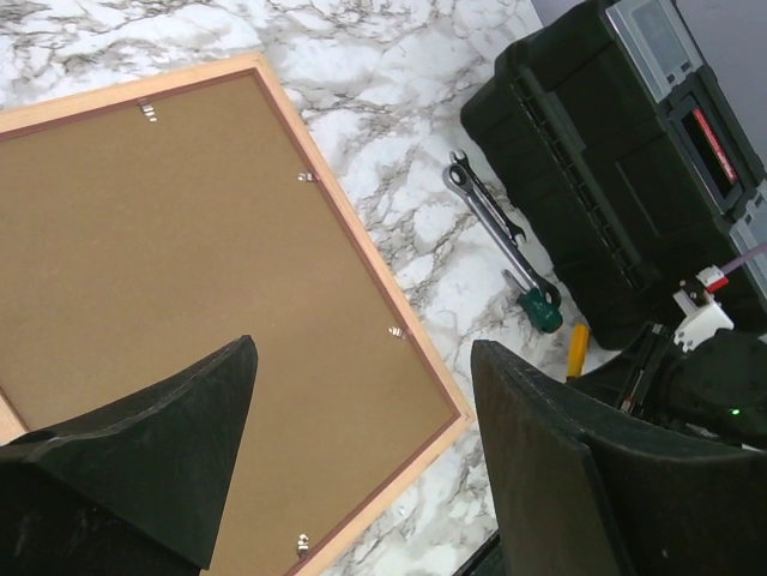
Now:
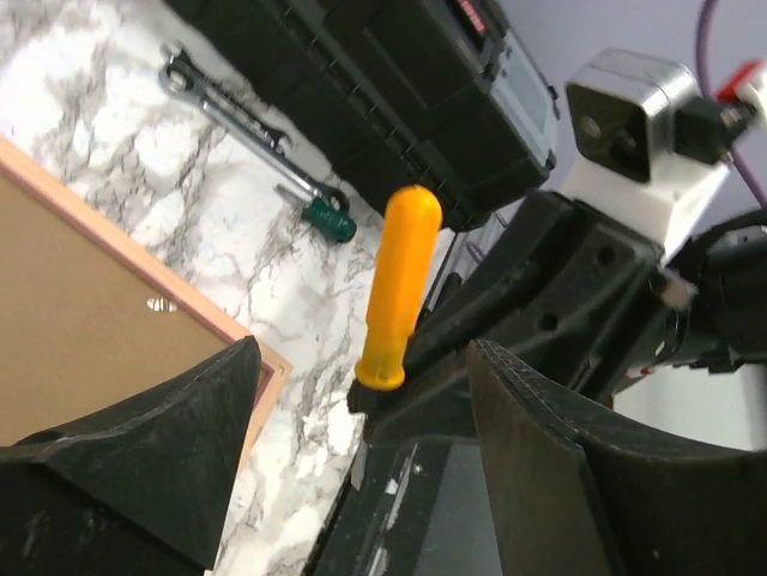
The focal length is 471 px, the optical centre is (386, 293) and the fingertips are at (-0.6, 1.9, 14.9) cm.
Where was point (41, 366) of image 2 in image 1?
[316, 346]
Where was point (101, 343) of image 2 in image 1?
[353, 344]
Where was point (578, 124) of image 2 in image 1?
out of view
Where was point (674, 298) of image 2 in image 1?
out of view
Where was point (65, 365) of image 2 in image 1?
[328, 350]
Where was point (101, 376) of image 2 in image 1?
[345, 366]
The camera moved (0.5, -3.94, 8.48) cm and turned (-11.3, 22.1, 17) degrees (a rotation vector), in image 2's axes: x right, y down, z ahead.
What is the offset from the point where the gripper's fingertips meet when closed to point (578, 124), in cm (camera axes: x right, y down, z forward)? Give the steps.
Match in image 1: out of view, so can't triangulate
Depth by eye ≈ 19.4 cm
Right of the camera ≈ 8.0 cm
Down from the camera ≈ -7.1 cm
From the fingertips = (right, down, depth) - fingertips = (8.0, -7.1, 19.4) - (-0.6, 1.9, 14.9) = (8.6, -9.0, 4.5) cm
If I closed now, would that point be between the fingertips? no
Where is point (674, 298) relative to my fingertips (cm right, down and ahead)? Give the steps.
Match in image 1: out of view, so can't triangulate
Depth by eye ≈ 17.3 cm
Right of the camera = (x - centre x) · depth / focal length = (674 - 386) · 17.3 / 471 = 10.6 cm
Down from the camera = (y - centre y) · depth / focal length = (298 - 293) · 17.3 / 471 = 0.2 cm
From the fingertips = (right, down, depth) - fingertips = (10.6, 0.2, 17.3) - (-0.6, 1.9, 14.9) = (11.2, -1.7, 2.4) cm
If I closed now, would that point be between the fingertips? no
